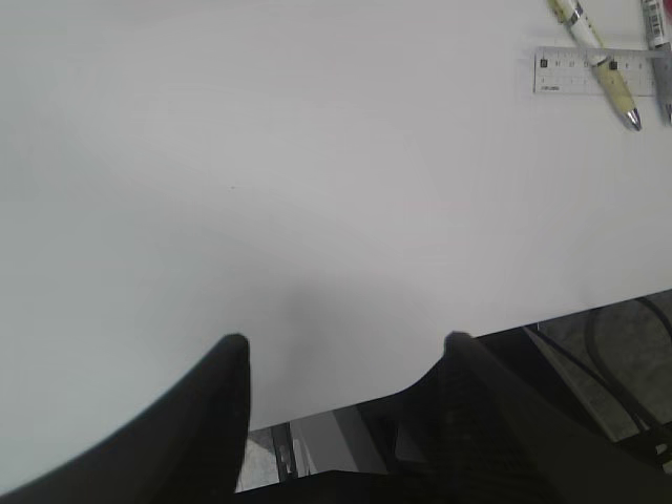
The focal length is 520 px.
Along its own axes, the gripper should go toward the ruler by 6 inches to the right and 2 inches up.
The z-distance from the camera to the ruler is 14 inches.
